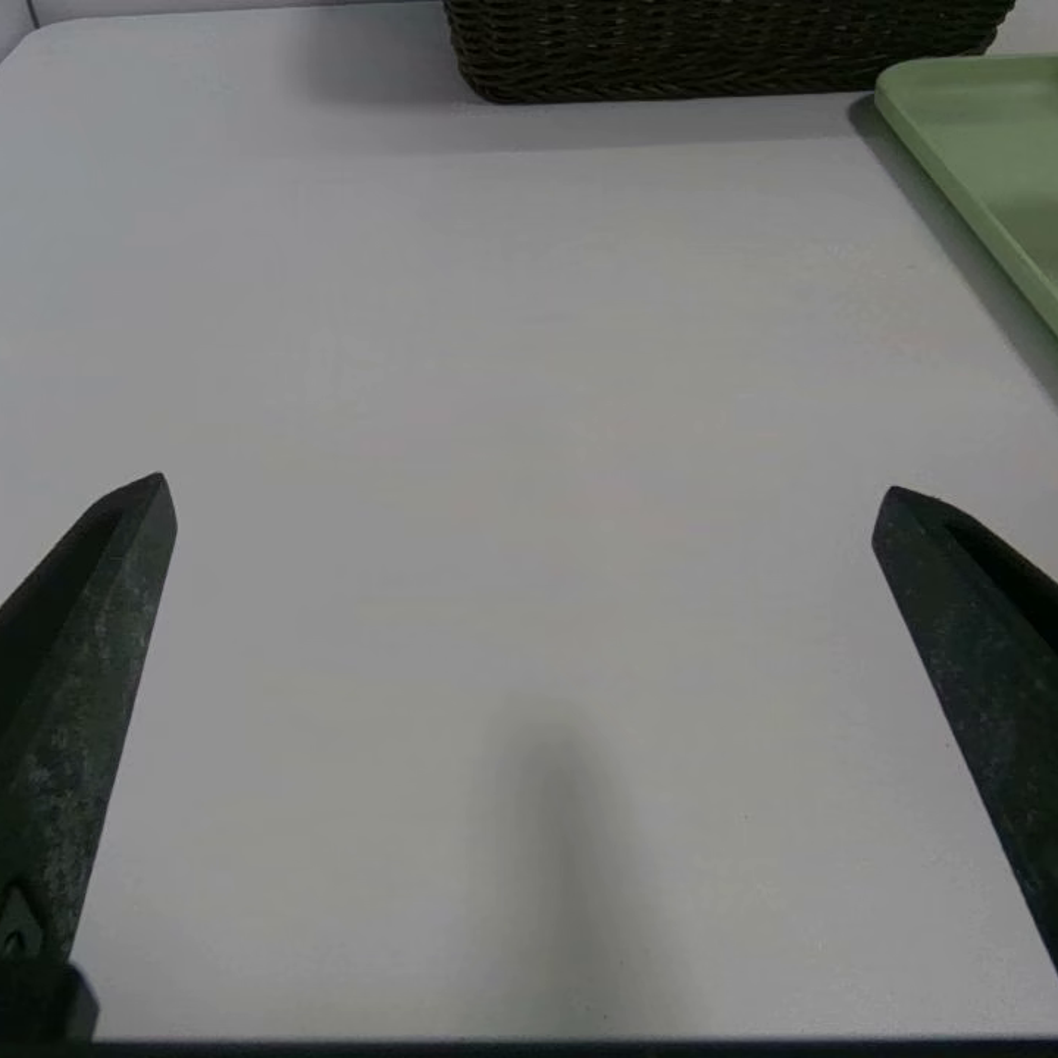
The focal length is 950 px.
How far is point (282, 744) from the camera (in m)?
0.202
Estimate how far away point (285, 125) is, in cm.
43.5
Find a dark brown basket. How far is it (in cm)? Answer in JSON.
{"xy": [545, 49], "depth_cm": 40.8}
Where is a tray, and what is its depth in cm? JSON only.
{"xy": [1055, 141], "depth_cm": 37.9}
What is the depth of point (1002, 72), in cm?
41.2
